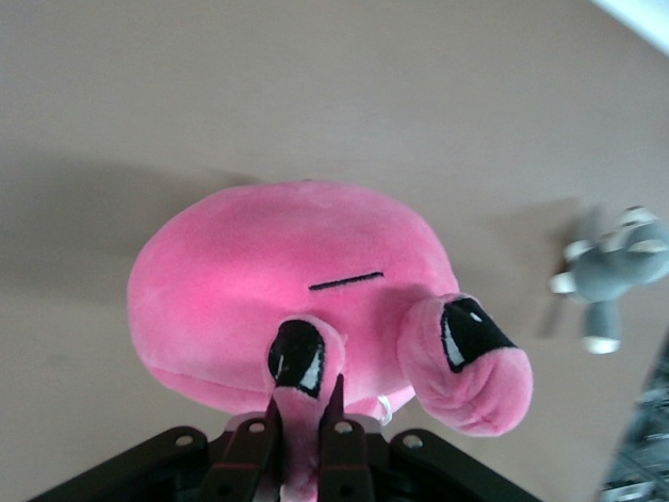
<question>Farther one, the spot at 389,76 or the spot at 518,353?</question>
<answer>spot at 389,76</answer>
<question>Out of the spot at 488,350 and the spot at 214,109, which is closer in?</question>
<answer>spot at 488,350</answer>
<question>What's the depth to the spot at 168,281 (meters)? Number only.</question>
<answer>0.175</answer>
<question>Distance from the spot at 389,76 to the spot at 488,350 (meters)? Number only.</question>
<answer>0.495</answer>
